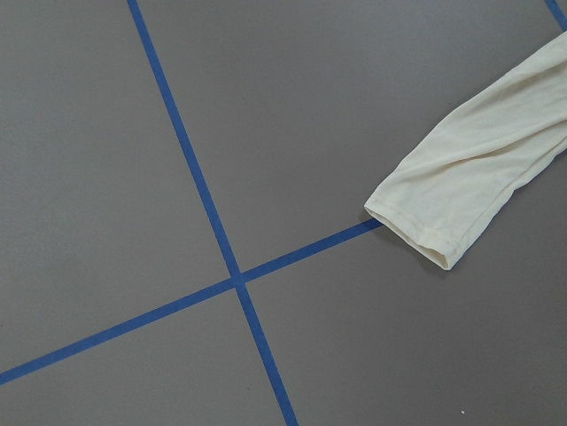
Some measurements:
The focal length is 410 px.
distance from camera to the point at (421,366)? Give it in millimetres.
The range from the camera to the point at (421,366) is 364 millimetres.

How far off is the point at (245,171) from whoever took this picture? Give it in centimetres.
The estimated depth of the point at (245,171) from the camera is 40.7 centimetres.

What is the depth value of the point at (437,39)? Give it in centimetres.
In camera coordinates, the point at (437,39) has a depth of 42.1 centimetres.

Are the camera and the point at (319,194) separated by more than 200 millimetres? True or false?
True

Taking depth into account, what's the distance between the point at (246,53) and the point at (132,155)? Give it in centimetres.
A string stretched from the point at (246,53) to the point at (132,155) would measure 15.8 centimetres.

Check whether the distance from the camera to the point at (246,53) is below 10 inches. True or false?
False

